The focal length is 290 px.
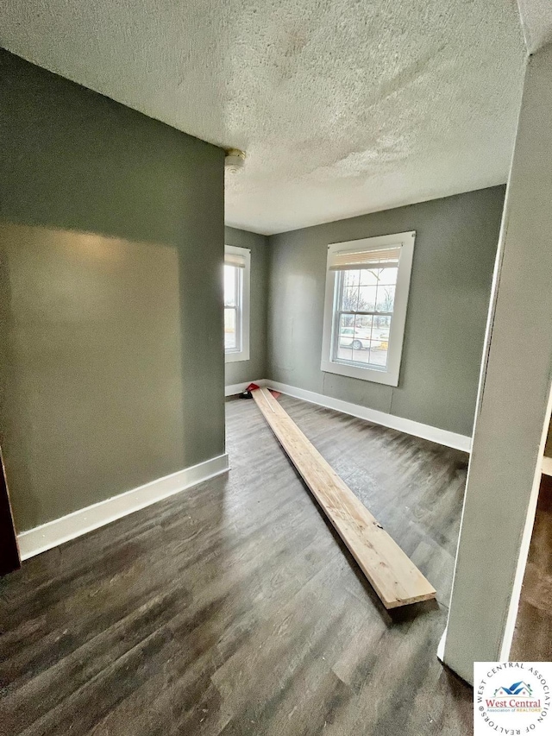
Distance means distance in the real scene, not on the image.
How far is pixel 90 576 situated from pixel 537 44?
8.57ft

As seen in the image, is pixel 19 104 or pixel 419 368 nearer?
pixel 19 104

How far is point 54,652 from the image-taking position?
1.15 meters

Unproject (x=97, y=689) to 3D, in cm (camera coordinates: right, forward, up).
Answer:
(-64, 104, -116)

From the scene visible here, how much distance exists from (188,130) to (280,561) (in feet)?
8.73

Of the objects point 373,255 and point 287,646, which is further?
point 373,255

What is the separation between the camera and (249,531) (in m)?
1.80

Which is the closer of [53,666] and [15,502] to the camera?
[53,666]

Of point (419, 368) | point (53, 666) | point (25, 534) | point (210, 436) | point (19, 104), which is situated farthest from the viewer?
point (419, 368)

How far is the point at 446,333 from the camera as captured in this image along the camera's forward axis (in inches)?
116

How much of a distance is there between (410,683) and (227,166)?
3.00 meters

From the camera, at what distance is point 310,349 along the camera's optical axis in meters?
4.27

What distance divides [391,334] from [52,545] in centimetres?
341

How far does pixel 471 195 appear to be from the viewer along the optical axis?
106 inches

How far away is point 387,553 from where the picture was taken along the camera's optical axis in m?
1.58

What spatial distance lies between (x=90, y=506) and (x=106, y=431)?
0.47 meters

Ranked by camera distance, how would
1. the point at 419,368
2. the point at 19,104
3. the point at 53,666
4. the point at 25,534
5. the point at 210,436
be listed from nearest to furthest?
the point at 53,666 < the point at 19,104 < the point at 25,534 < the point at 210,436 < the point at 419,368

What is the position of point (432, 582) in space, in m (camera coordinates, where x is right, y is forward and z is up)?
(0.81, 1.49, -1.11)

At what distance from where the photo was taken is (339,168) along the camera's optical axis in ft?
7.52

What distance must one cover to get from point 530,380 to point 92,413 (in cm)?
206

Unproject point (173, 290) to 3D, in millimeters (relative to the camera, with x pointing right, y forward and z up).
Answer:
(-697, 1967, 529)

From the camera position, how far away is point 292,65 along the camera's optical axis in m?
1.31

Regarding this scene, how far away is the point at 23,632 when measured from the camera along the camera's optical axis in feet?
3.98
